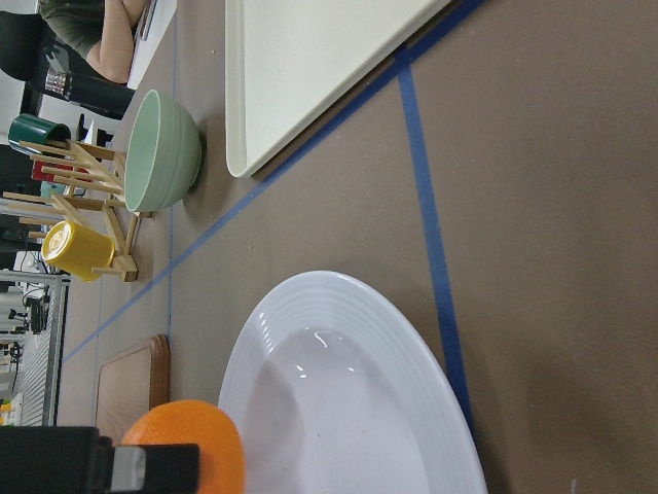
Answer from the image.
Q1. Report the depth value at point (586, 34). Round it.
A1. approximately 18 cm

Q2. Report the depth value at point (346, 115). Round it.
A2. approximately 30 cm

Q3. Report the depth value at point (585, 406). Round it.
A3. approximately 16 cm

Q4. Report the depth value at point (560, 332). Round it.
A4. approximately 18 cm

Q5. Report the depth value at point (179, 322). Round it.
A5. approximately 52 cm

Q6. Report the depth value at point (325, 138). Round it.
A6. approximately 32 cm

